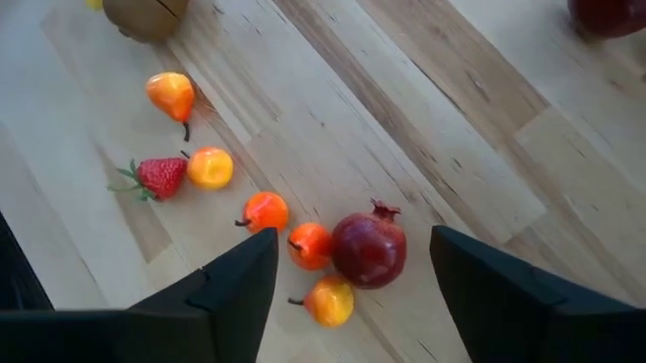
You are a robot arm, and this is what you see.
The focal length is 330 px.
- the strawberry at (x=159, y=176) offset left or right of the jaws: Left by 0.14 m.
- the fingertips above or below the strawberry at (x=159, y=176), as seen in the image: Below.
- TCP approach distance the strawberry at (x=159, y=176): 0.13 m.
